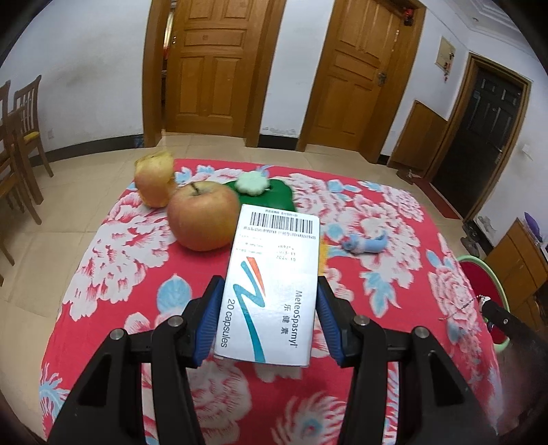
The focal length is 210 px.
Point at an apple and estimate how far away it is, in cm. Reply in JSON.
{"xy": [204, 209], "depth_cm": 17.0}
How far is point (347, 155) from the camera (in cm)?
203.5
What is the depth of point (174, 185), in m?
0.235
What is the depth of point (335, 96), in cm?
169.2
